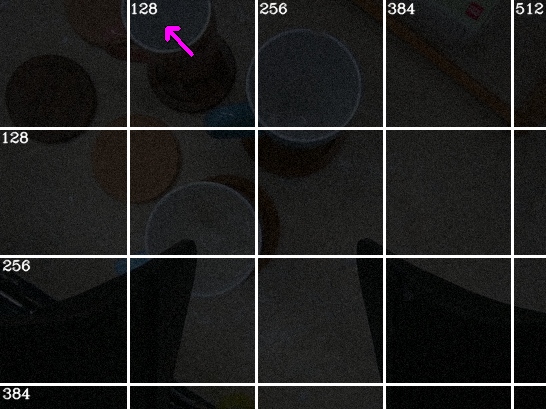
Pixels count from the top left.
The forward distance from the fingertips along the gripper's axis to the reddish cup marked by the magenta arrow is 239 mm.
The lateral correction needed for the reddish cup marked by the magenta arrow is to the left.
